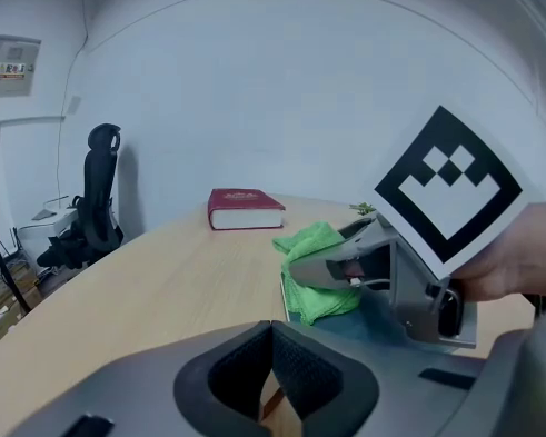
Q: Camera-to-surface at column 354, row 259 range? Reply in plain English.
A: The scene depth at the surface at column 354, row 259 is 11.0 cm.
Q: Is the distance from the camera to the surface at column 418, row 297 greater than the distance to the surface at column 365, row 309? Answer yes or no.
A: No
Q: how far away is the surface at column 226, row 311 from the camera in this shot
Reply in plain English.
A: The camera sees the surface at column 226, row 311 at a depth of 16.0 cm.
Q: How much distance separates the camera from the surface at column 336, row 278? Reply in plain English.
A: The surface at column 336, row 278 has a depth from the camera of 12.4 cm.
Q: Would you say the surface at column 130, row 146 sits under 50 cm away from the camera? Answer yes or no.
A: No
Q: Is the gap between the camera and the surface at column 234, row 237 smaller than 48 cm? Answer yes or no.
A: Yes
